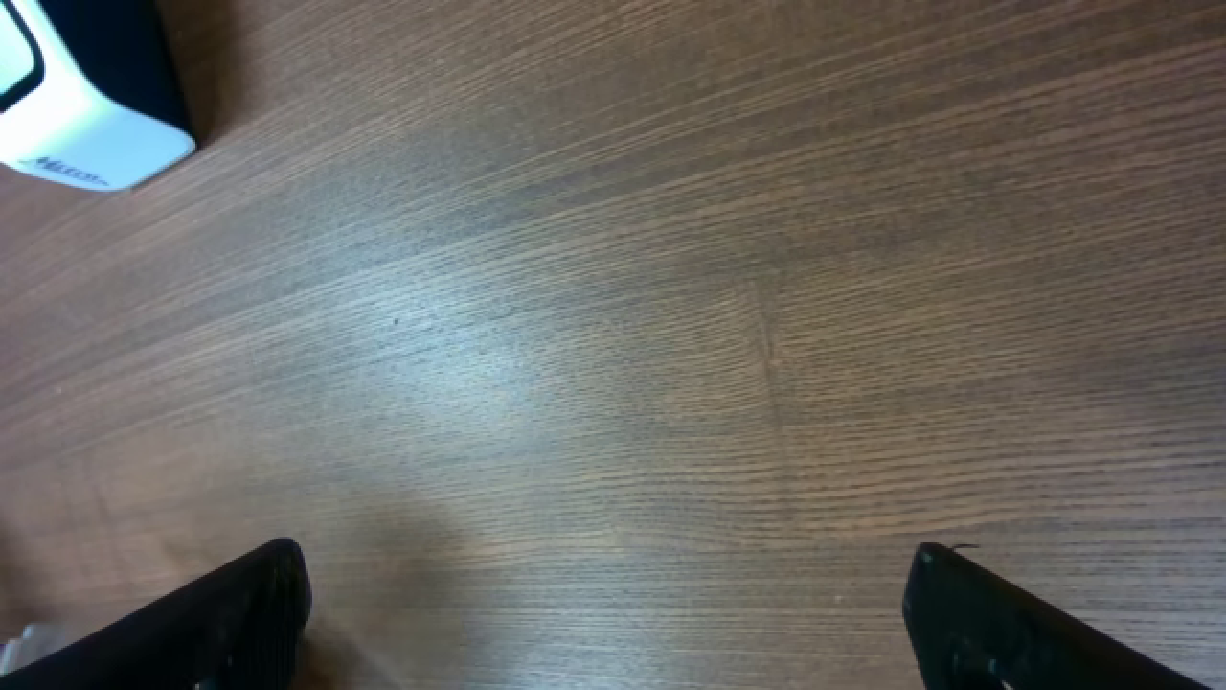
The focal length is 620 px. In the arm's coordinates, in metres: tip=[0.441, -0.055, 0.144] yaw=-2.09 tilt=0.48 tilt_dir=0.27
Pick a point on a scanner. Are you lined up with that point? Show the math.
Scanner: pixel (79, 96)
Where the gripper would land: (746, 397)
Gap right in the image ≈ -0.295 m
Gap up in the image ≈ 0.126 m
Image right, in the arm's axes = (cos(yaw), sin(yaw)) = (cos(-2.09), sin(-2.09)) = (-0.496, -0.868)
Image up, in the arm's axes = (-sin(yaw), cos(yaw)) = (0.868, -0.496)
Move = gap right × image right + gap up × image up = -0.295 × (-0.496, -0.868) + 0.126 × (0.868, -0.496) = (0.256, 0.194) m
New position = tip + move = (0.441, -0.055) + (0.256, 0.194) = (0.697, 0.139) m
Distance to move = √(0.256² + 0.194²) = 0.321 m
Lined up (within 0.02 m)? 0.321 ≥ 0.02, so no
